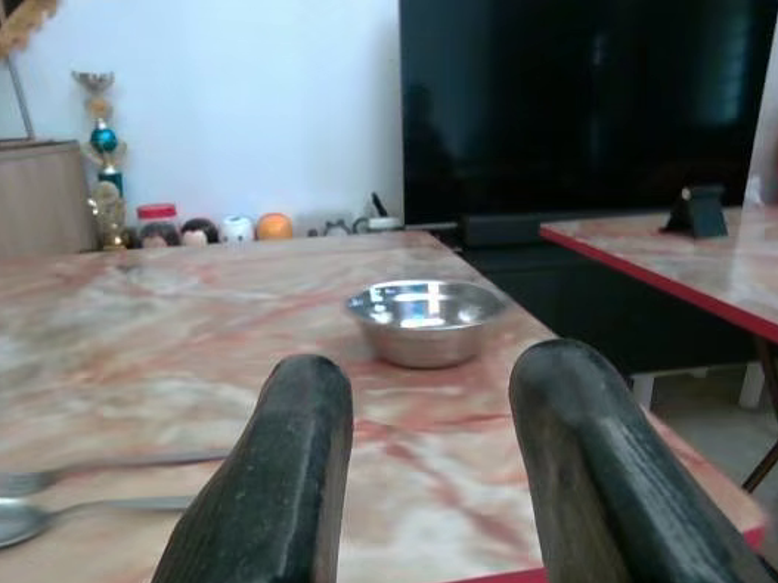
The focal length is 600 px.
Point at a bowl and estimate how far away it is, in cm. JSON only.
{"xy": [427, 338], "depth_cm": 48.4}
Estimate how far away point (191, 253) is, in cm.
98.9
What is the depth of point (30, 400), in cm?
48.4
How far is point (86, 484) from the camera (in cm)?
36.9
